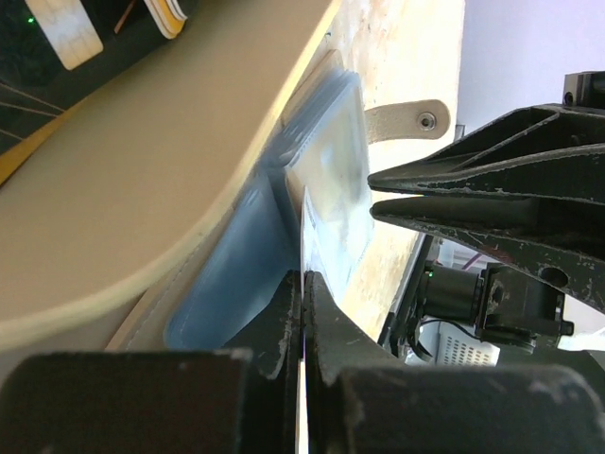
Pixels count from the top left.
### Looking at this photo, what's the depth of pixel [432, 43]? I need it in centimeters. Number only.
36.2

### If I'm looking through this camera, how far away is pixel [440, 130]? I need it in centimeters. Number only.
21.5

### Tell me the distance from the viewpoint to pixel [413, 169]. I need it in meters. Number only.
0.176

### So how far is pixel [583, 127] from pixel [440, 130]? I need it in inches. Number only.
3.0

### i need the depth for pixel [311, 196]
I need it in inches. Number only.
5.9

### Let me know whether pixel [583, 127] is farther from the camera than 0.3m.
No.

